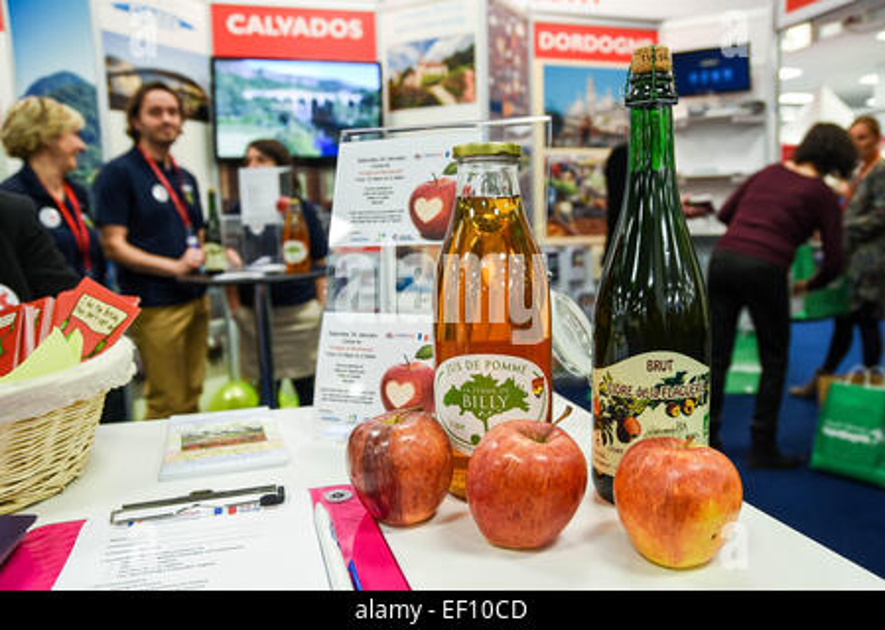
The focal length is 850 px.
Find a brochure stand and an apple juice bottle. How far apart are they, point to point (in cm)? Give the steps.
Brochure stand: pixel (397, 258), depth: about 72.5 cm
Apple juice bottle: pixel (647, 294), depth: about 60.9 cm
Difference in the image plane: about 18.7 cm
Depth difference = 72.5 - 60.9 = 11.6 cm
Straight-line distance = sqrt(difference in the image plane^2 + depth difference^2) = sqrt(18.7^2 + 11.6^2) = 22.0 cm
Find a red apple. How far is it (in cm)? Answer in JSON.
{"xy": [677, 501], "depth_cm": 47.4}
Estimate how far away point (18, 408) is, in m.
0.54
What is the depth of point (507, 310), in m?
0.58
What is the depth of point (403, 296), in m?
0.73
